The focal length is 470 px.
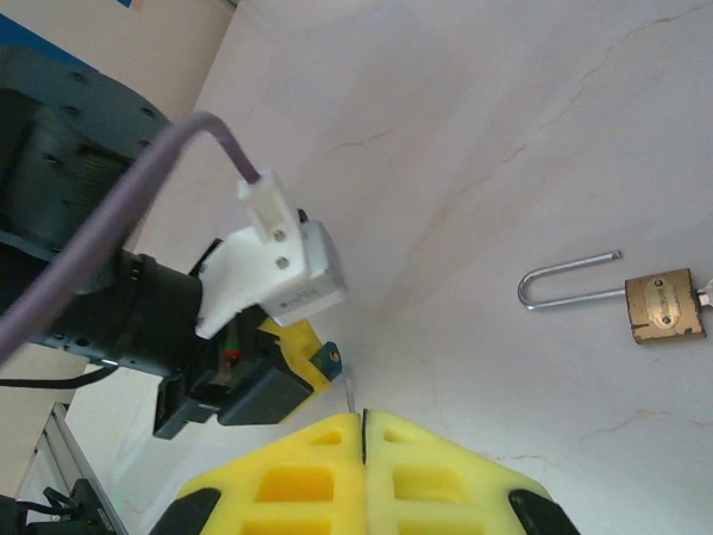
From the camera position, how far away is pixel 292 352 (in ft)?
0.913

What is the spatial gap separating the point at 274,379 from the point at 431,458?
188mm

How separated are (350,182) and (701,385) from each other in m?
0.281

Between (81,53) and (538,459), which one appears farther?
(81,53)

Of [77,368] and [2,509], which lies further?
[77,368]

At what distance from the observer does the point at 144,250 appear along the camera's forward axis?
67.5 cm

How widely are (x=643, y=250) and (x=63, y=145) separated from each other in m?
0.249

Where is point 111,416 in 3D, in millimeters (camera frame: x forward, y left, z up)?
(564, 298, -181)

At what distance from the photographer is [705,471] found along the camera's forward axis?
0.180 meters

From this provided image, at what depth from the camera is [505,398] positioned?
244mm

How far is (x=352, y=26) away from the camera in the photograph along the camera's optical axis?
0.483 metres

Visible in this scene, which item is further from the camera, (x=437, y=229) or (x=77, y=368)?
(x=77, y=368)

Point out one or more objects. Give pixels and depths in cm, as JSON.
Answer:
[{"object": "brass padlock", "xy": [663, 306], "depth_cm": 19.7}]

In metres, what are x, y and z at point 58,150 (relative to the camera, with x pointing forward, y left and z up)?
(0.163, 0.104, 0.041)

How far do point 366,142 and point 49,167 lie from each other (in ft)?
0.895

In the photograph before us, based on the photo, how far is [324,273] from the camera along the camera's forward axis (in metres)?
0.220

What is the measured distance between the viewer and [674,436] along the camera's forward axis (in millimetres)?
190

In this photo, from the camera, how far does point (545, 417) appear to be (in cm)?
22.6
